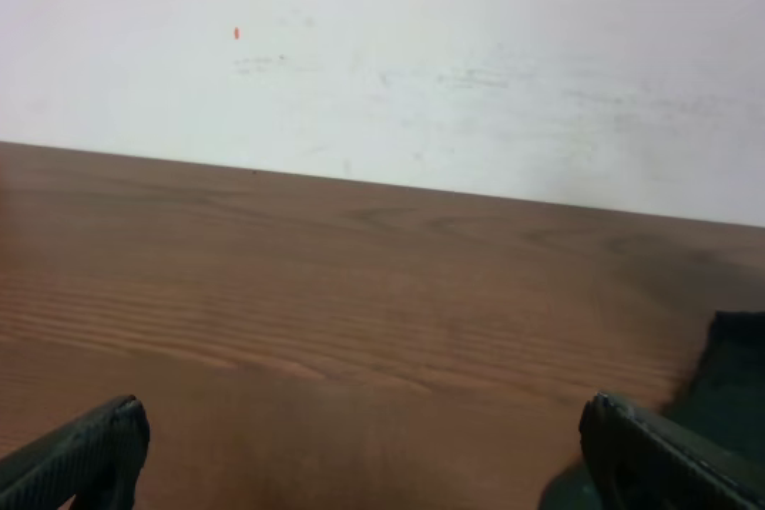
the dark fabric at pixel column 748, row 408 L/R of the fingertips: Right
forward distance from the jaw tips along the gripper's axis to the dark fabric at pixel column 748, row 408: 17.8 centimetres
